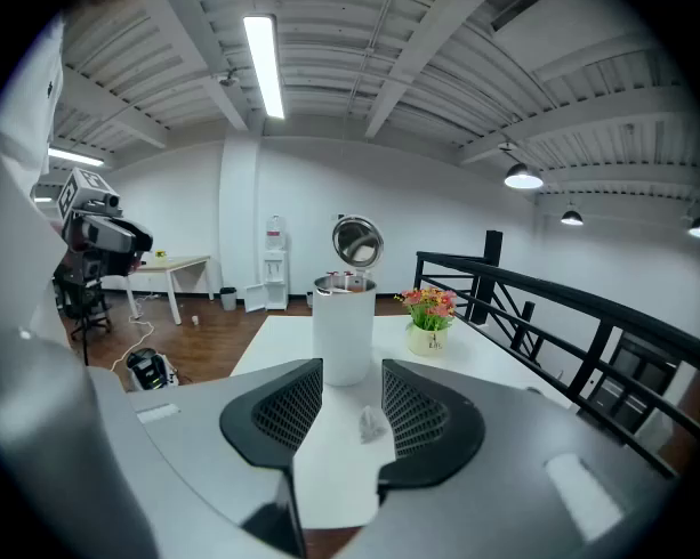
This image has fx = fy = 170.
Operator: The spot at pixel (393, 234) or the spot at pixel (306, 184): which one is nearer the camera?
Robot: The spot at pixel (306, 184).
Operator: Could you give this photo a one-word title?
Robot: Workspace
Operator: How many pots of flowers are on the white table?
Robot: Just one
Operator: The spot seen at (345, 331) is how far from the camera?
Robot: About 0.31 metres.
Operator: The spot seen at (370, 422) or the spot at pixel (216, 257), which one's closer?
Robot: The spot seen at (370, 422).
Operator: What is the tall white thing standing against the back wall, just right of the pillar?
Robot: A water dispenser
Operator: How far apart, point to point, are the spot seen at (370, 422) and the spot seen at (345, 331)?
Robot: About 0.18 metres.
